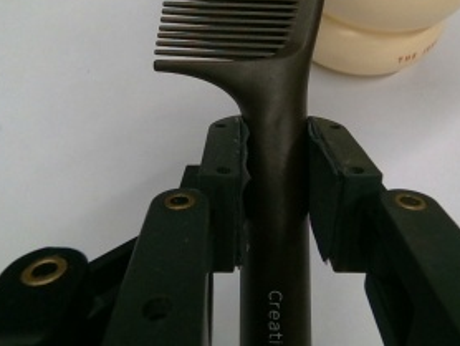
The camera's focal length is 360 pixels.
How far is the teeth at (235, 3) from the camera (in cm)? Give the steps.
Actual span ≈ 3.6 cm
Opposite edges: (167, 0), (297, 7)
Span in the image = √((297 - 167)² + (7 - 0)²) = 130 px
Depth = focal length · actual span / span in the image = 360 · 3.6 / 130 = 10.0 cm
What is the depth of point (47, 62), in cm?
19.3
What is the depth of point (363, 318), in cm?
14.5
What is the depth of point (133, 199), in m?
0.160
